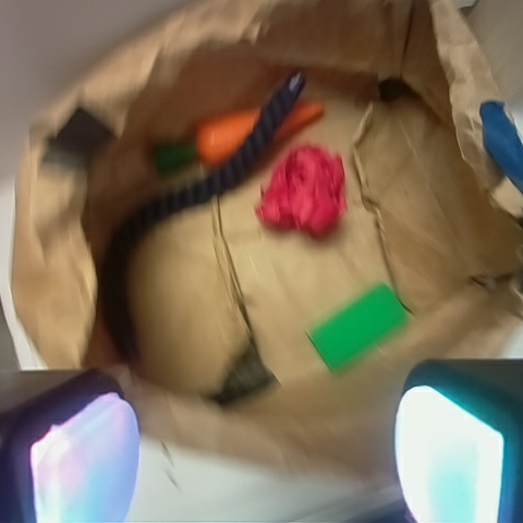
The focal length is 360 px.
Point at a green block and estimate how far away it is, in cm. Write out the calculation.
Pixel: (359, 327)
Edge pixels: (319, 354), (397, 299)
Size in pixels = sqrt((397 - 319)**2 + (354 - 299)**2) = 95 px
True size ~ 6.2 cm
Depth = focal length * true size / size in pixels = 360 * 6.2 / 95 = 23.5 cm
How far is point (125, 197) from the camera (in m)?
0.264
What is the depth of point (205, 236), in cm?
25.8
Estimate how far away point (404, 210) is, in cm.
25.5
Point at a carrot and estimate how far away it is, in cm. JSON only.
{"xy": [234, 131], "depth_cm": 24.6}
